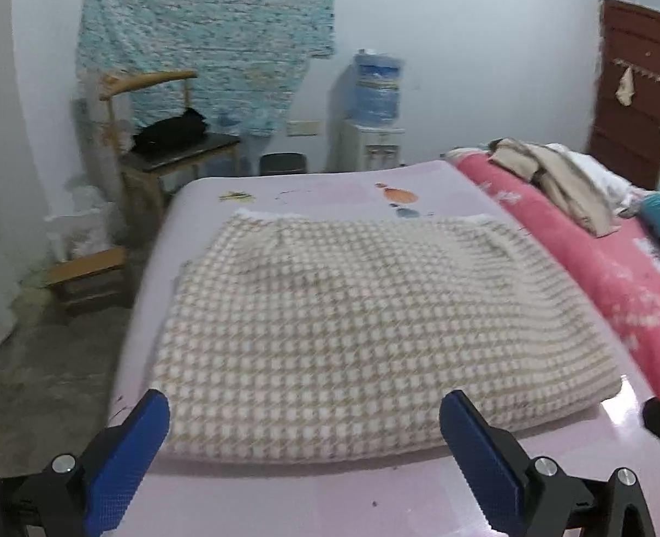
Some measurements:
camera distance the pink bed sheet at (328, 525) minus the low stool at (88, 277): -26.7 inches.
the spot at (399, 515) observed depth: 7.2 inches.
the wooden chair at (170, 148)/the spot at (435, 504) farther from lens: The wooden chair at (170, 148).
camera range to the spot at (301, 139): 70.2 inches.
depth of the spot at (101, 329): 35.1 inches.
